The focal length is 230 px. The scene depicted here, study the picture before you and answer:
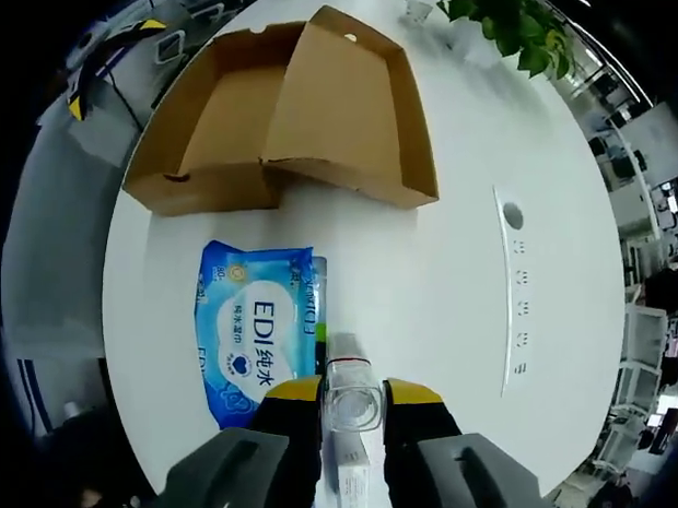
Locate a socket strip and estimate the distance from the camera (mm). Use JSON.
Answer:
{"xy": [514, 285], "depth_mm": 233}

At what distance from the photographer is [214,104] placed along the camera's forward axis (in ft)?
0.858

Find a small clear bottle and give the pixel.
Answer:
[353, 403]

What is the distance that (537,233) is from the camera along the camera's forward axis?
0.253 meters

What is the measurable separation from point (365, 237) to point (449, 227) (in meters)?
0.100

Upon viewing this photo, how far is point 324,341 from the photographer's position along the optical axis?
0.678ft

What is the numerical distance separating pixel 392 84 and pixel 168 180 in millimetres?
308

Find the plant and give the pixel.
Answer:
[501, 16]

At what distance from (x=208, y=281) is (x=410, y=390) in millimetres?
183

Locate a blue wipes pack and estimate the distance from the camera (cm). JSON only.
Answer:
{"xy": [255, 328], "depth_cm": 17.9}

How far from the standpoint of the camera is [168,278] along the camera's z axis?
212 mm

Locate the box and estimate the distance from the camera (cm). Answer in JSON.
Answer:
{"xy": [228, 121], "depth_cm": 25.4}

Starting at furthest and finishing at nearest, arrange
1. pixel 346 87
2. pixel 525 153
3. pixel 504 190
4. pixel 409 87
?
pixel 525 153
pixel 504 190
pixel 409 87
pixel 346 87

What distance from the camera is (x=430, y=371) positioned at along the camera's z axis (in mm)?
209

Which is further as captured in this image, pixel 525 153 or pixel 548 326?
pixel 525 153

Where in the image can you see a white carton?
(353, 476)

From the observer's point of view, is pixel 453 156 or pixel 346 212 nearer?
pixel 346 212

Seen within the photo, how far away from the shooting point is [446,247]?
0.777 feet

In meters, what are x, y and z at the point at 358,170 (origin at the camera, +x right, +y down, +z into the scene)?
(0.013, -0.057, 0.152)

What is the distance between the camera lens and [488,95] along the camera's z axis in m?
0.313

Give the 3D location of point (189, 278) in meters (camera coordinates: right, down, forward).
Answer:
(-0.164, 0.023, 0.214)

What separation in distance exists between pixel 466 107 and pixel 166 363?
22.42 inches

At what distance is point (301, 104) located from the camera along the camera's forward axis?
173 millimetres
